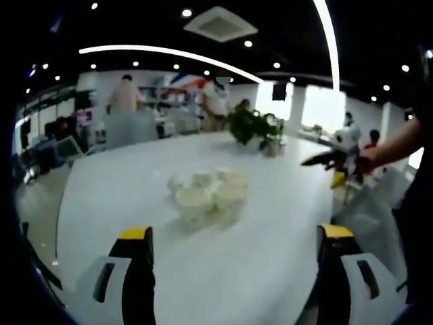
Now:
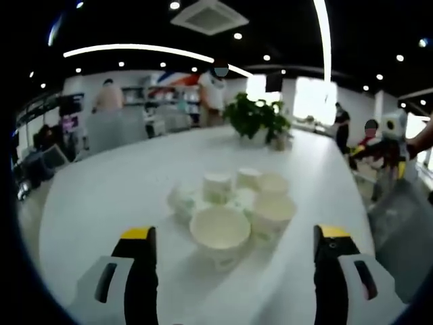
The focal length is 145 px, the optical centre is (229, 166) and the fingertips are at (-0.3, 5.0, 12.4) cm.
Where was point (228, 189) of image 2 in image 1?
[207, 179]
